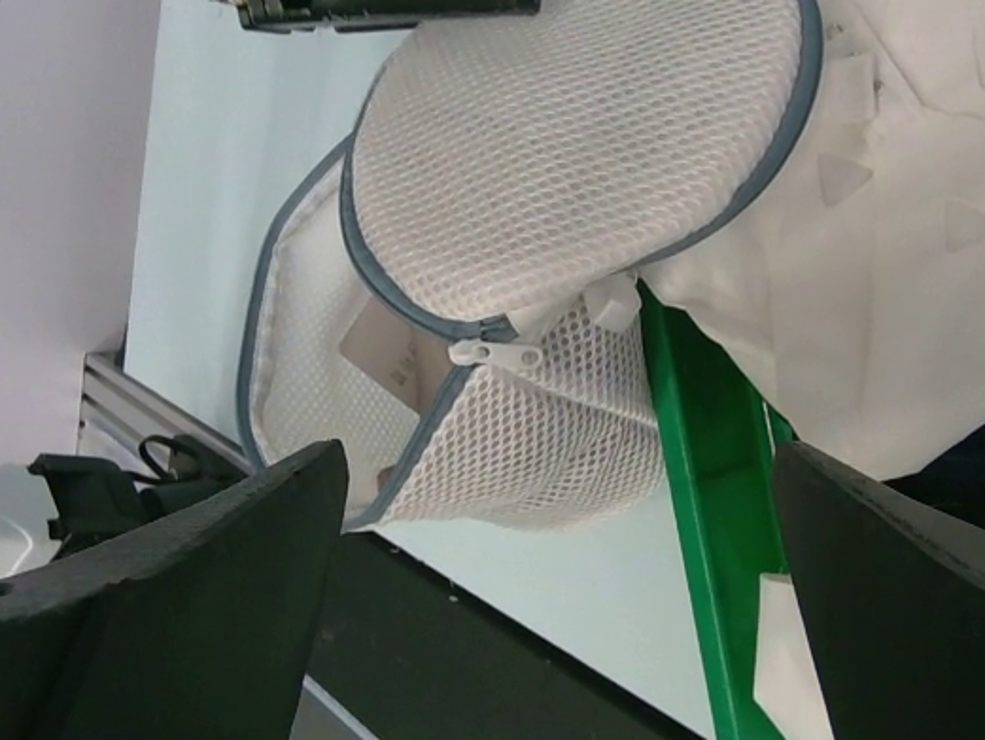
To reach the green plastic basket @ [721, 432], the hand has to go right.
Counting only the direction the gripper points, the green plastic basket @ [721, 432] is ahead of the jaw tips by 8 cm.
